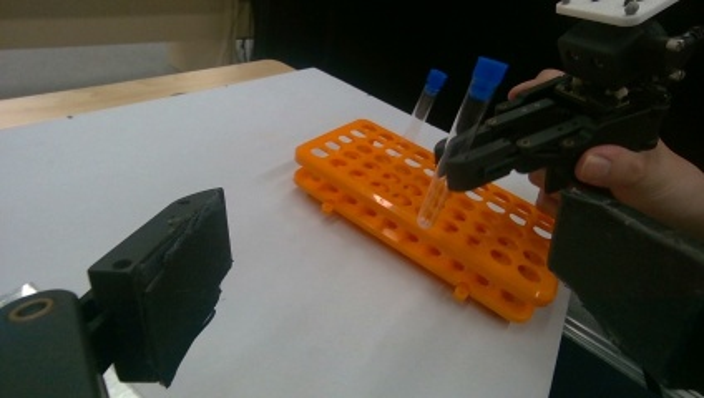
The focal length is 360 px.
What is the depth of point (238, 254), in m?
0.284
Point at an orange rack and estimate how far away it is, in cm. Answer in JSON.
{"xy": [366, 171], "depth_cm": 32.9}
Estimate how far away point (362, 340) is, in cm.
24.9
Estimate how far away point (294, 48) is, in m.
1.446
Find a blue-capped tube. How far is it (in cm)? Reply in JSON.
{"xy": [490, 70], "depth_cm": 19.4}
